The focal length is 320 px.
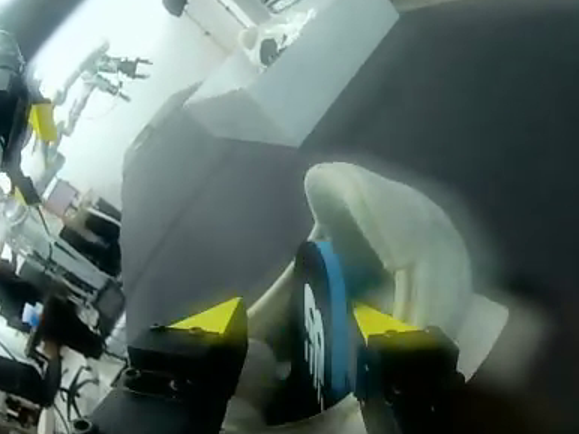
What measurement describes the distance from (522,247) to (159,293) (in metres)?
0.441

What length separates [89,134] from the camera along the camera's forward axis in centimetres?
361.8

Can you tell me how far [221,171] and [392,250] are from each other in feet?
1.489

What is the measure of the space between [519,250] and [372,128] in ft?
0.656

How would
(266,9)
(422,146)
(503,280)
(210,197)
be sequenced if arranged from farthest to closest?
(266,9)
(210,197)
(422,146)
(503,280)

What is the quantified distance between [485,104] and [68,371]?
13.569 feet

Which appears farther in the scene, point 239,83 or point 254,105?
point 239,83

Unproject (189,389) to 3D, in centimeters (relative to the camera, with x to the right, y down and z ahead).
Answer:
(-2.5, 4.4, 6.8)

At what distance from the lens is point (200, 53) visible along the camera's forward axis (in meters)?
4.062

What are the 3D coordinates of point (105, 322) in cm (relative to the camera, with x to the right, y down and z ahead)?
(-115.5, 68.9, 168.6)

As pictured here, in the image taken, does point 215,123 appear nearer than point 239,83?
Yes

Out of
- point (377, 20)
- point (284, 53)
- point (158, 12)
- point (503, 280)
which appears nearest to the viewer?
point (503, 280)

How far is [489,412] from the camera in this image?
0.113 m

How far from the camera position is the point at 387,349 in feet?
0.248

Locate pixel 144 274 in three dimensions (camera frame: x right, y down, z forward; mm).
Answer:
(-258, 106, 520)

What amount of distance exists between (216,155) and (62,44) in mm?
4412

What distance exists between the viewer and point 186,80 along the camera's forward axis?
4123 millimetres

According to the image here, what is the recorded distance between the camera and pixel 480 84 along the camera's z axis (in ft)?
0.750

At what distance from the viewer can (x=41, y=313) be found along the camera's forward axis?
1.474m

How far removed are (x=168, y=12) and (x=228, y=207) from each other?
4582mm

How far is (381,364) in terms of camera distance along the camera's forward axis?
0.238 feet

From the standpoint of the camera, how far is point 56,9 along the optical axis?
9.041 ft

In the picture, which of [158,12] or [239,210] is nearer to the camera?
[239,210]
